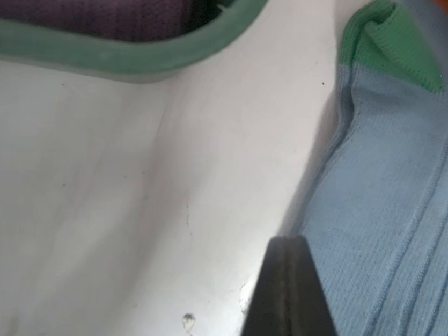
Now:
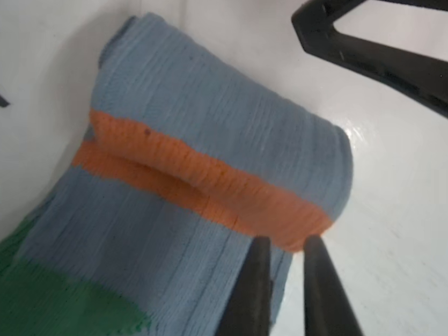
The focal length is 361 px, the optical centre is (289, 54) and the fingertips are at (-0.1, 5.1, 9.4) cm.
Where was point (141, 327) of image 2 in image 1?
[440, 90]
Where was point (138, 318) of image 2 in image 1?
[439, 83]
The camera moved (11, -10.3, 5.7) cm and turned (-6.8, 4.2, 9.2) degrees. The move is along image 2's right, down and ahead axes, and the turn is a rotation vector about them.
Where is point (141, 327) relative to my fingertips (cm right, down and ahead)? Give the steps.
In image 1: (440, 90)
Lens distortion: small
Corrected for the turn = (440, 90) rotated by (6.8, -4.2, -9.2) degrees = (410, 25)
Parallax in y = 25 − 327 = -302 px
Pixels from centre = 25 − 54 = -29 px
Depth = (focal length × move down − pixels from centre × move ahead) ÷ parallax = (361 × (-10.3) − (-29) × 5.7) ÷ (-302) = (-3718.3 − (-165.3)) ÷ (-302) = -3553 ÷ (-302) = 11.8 cm
Right of the camera ≈ -4.8 cm
Down from the camera ≈ 8.4 cm
From the fingertips = (right, down, depth) − fingertips = (-4.8, 8.4, 11.8) − (-0.1, 5.1, 9.4) = (-4.7, 3.3, 2.4) cm
If I closed now, would that point be between the fingertips? no
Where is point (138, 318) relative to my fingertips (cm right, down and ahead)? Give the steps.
In image 1: (439, 83)
Lens distortion: small
Corrected for the turn = (439, 83) rotated by (6.8, -4.2, -9.2) degrees = (408, 18)
Parallax in y = 18 − 318 = -300 px
Pixels from centre = 18 − 54 = -36 px
Depth = (focal length × move down − pixels from centre × move ahead) ÷ parallax = (361 × (-10.3) − (-36) × 5.7) ÷ (-300) = (-3718.3 − (-205.2)) ÷ (-300) = -3513.1 ÷ (-300) = 11.7 cm
Right of the camera ≈ -4.9 cm
Down from the camera ≈ 8.0 cm
From the fingertips = (right, down, depth) − fingertips = (-4.9, 8.0, 11.7) − (-0.1, 5.1, 9.4) = (-4.8, 2.9, 2.3) cm
If I closed now, would that point be between the fingertips? no
